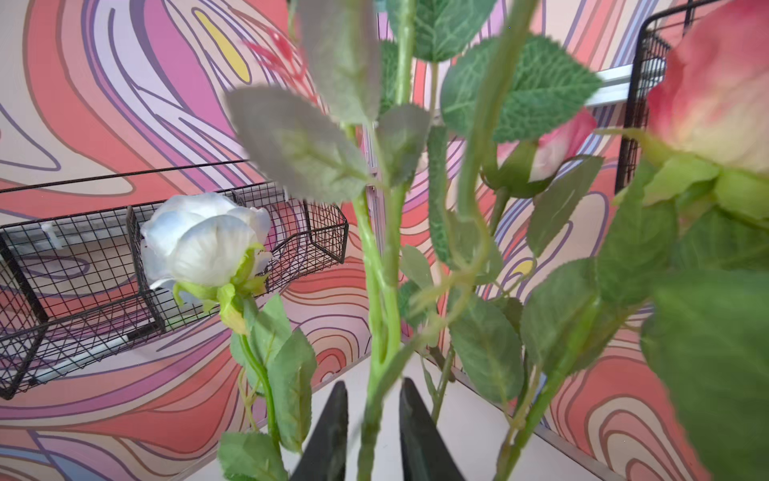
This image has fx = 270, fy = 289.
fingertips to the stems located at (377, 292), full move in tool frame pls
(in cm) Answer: Right 0 cm; up 3 cm; forward 1 cm
